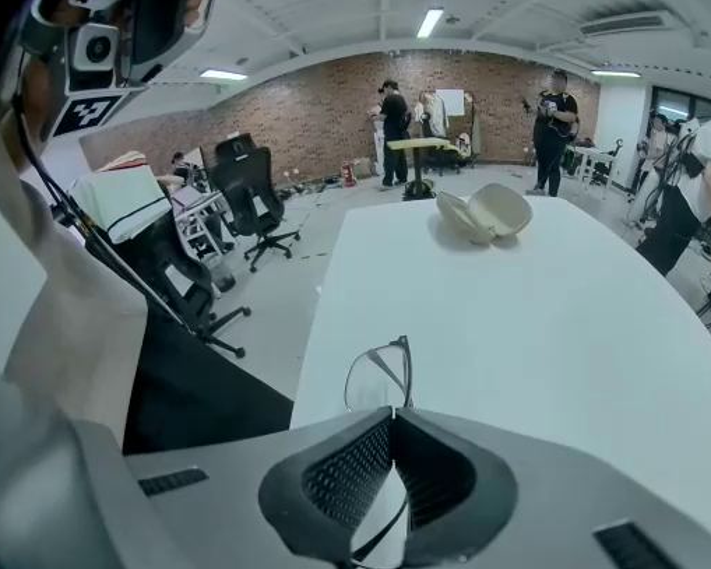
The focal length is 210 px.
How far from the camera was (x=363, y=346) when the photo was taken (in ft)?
0.696

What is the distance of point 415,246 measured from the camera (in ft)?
1.094

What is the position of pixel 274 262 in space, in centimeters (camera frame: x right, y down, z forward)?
(-82.8, -23.2, 214.9)

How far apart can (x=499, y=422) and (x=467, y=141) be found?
4.826m

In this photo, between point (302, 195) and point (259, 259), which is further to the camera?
point (302, 195)

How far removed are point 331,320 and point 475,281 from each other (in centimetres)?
18.8

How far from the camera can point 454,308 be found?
219mm

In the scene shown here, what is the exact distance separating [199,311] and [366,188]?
3.182m

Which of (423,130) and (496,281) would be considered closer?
(496,281)

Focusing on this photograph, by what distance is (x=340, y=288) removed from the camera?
0.292 m

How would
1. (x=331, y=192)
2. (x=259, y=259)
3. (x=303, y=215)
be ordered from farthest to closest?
1. (x=331, y=192)
2. (x=303, y=215)
3. (x=259, y=259)

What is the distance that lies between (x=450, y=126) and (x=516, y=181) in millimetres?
1718

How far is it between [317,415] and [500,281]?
10.29 inches

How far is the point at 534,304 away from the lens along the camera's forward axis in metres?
0.192

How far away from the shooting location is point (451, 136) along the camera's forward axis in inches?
138.42

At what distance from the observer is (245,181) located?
1637mm

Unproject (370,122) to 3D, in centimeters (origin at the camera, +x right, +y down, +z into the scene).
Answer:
(19.7, -329.8, 378.4)

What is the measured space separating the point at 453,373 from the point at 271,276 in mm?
1984

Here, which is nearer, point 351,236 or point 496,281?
point 496,281

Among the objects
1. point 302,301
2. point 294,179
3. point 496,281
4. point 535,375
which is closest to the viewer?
point 535,375

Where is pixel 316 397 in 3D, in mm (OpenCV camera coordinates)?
(-39, 103, 180)

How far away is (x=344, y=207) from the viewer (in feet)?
9.572

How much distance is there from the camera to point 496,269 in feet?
0.826
